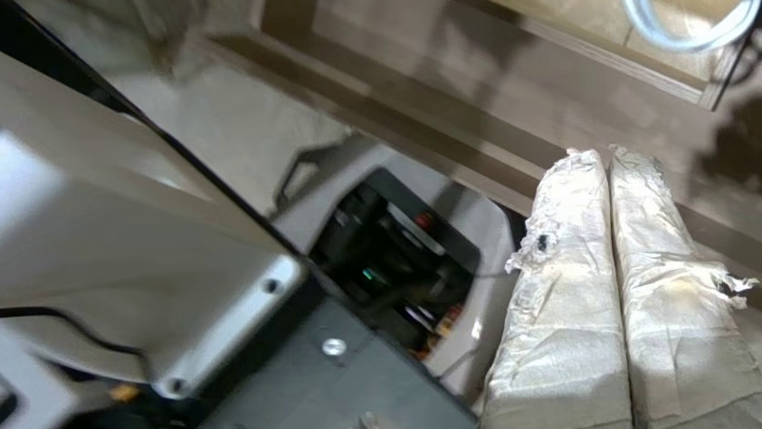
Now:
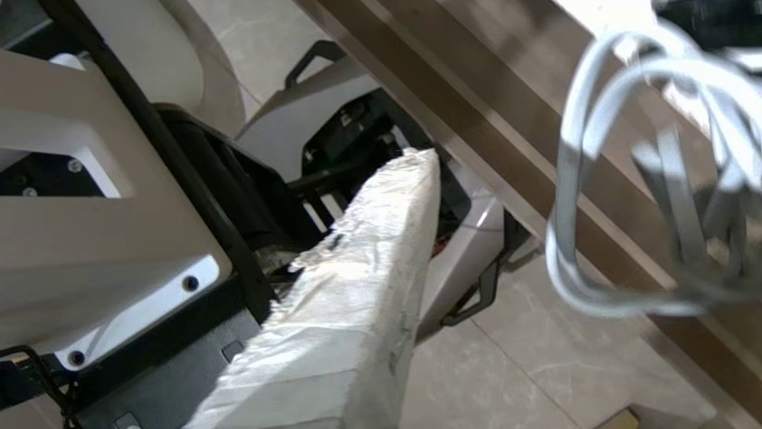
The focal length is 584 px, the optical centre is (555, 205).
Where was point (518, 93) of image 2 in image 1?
[502, 128]
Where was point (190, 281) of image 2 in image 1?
[271, 283]
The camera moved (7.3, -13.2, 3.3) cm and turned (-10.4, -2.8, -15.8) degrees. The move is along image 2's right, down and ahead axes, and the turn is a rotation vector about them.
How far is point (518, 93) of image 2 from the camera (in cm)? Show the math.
Same point in image 1: (502, 128)
Lens distortion: small
With the camera's turn undone = (502, 128) rotated by (10.4, 2.8, 15.8) degrees = (568, 10)
Disparity in y = 10 − 93 = -83 px
Pixels from centre = 10 − 205 = -195 px
Depth = (focal length × move down − pixels from centre × move ahead) ÷ disparity = (584 × (-13.2) − (-195) × 3.3) ÷ (-83) = (-7708.8 − (-643.5)) ÷ (-83) = -7065.3 ÷ (-83) = 85.1 cm
